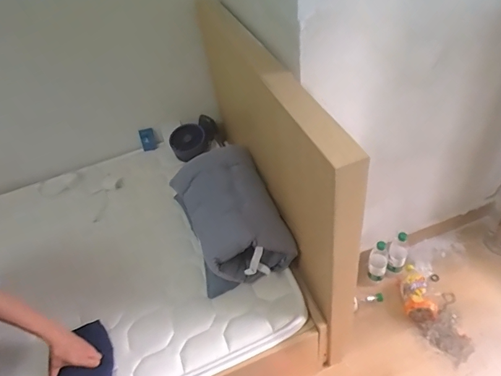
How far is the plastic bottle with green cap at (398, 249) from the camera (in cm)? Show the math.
Endpoints: (399, 232), (396, 272)
True size ~ 16.1 cm
Size in pixels = sqrt((399 - 396)**2 + (272 - 232)**2) = 40 px
Focal length ~ 390 px
Depth = focal length * true size / size in pixels = 390 * 16.1 / 40 = 157.0 cm
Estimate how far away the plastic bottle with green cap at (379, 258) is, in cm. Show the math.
Endpoints: (380, 240), (376, 281)
True size ~ 15.7 cm
Size in pixels = sqrt((380 - 376)**2 + (281 - 240)**2) = 41 px
Depth = focal length * true size / size in pixels = 390 * 15.7 / 41 = 149.3 cm
